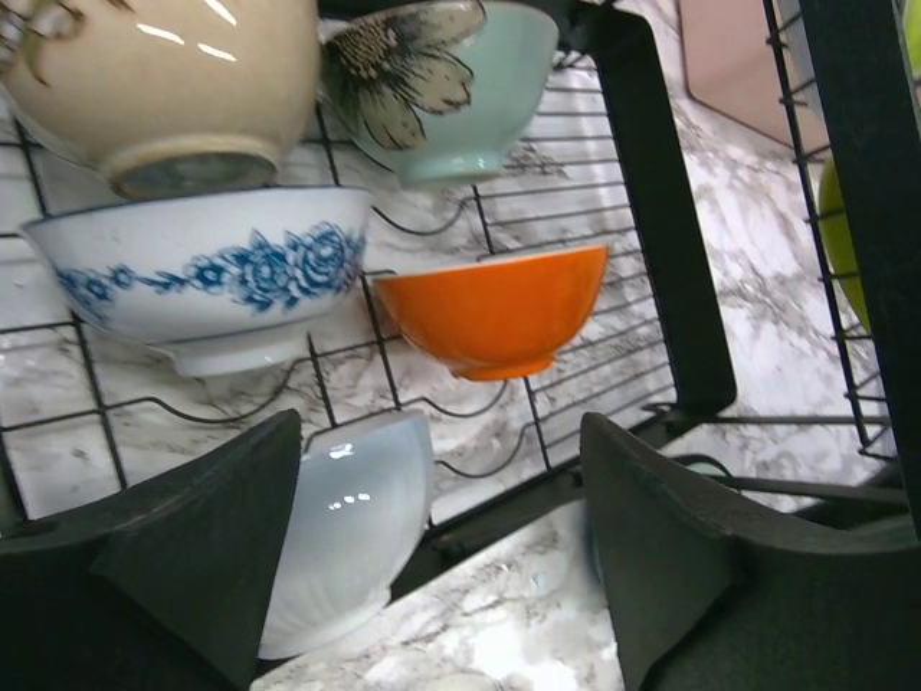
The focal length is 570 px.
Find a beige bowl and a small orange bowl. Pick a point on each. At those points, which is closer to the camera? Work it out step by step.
Beige bowl: pixel (173, 87), depth ≈ 17.1 cm
Small orange bowl: pixel (497, 308), depth ≈ 23.9 cm
Depths: 17.1 < 23.9
Closer to the camera: beige bowl
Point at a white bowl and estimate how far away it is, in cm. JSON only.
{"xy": [353, 518], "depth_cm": 18.3}
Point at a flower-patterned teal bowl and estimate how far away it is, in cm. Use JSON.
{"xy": [446, 79], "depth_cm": 23.4}
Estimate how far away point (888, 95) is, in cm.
13.2
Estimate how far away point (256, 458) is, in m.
0.116
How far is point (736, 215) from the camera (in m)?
0.568
